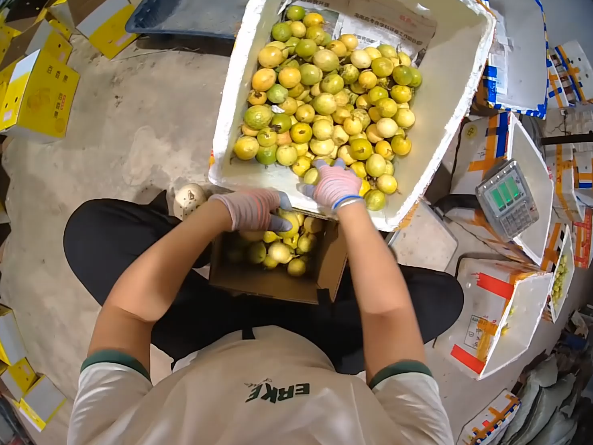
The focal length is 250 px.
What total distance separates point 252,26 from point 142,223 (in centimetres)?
36.5

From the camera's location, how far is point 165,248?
0.938 ft

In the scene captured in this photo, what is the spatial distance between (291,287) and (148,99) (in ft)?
2.382

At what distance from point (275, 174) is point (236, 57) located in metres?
0.278

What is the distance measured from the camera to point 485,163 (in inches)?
26.16

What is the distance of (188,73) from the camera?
2.091 ft

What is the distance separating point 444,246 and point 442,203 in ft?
0.499

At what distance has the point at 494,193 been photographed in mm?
497

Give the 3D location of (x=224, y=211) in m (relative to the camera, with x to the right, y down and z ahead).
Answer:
(-0.096, -0.015, 0.316)

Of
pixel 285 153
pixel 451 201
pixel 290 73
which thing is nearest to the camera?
pixel 290 73

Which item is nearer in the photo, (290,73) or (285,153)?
(290,73)

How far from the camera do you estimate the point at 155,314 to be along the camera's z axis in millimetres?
279

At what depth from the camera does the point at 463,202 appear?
2.311ft

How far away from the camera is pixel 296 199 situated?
505 mm

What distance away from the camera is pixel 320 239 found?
67.6cm

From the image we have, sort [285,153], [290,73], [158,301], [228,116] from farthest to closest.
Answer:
[285,153] > [290,73] > [228,116] > [158,301]

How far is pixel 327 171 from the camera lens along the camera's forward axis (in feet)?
1.585

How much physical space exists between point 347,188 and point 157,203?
0.413 metres

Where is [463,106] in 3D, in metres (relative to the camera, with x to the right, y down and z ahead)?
(0.335, -0.229, 0.366)

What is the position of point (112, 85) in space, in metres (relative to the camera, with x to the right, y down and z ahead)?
(-0.631, -0.478, 0.575)

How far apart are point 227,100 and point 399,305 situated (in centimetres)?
43.1

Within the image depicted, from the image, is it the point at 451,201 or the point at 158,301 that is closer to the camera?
the point at 158,301
